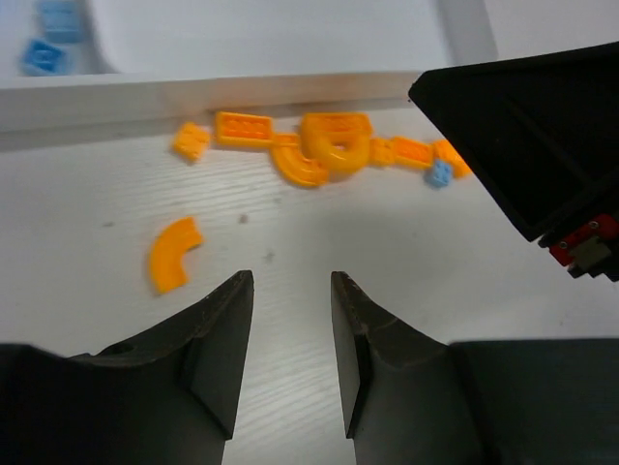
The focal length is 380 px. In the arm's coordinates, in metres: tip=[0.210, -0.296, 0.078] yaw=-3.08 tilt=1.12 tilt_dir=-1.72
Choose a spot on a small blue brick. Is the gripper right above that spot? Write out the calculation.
Small blue brick: pixel (61, 24)
Where the gripper would land: (250, 288)
Error right in the picture ≈ -0.103 m
Error up in the picture ≈ 0.128 m
Picture right, in the arm's axes = (cos(yaw), sin(yaw)) = (cos(-3.08), sin(-3.08)) = (-0.998, -0.062)
Picture up, in the arm's axes = (-sin(yaw), cos(yaw)) = (0.062, -0.998)
Move = error right × picture right + error up × picture up = -0.103 × (-0.998, -0.062) + 0.128 × (0.062, -0.998) = (0.111, -0.121) m
New position = tip + move = (0.210, -0.296) + (0.111, -0.121) = (0.321, -0.417) m
Length of the move = √(0.111² + (-0.121)²) = 0.164 m
Lined up (within 0.02 m)? 0.164 ≥ 0.02, so no
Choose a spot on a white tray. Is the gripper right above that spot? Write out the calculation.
White tray: pixel (188, 38)
Where the gripper would land: (250, 288)
Error right in the picture ≈ -0.043 m
Error up in the picture ≈ 0.142 m
Picture right, in the arm's axes = (cos(yaw), sin(yaw)) = (cos(-3.08), sin(-3.08)) = (-0.998, -0.062)
Picture up, in the arm's axes = (-sin(yaw), cos(yaw)) = (0.062, -0.998)
Move = error right × picture right + error up × picture up = -0.043 × (-0.998, -0.062) + 0.142 × (0.062, -0.998) = (0.052, -0.139) m
New position = tip + move = (0.210, -0.296) + (0.052, -0.139) = (0.262, -0.435) m
Length of the move = √(0.052² + (-0.139)²) = 0.148 m
Lined up (within 0.02 m)? 0.148 ≥ 0.02, so no
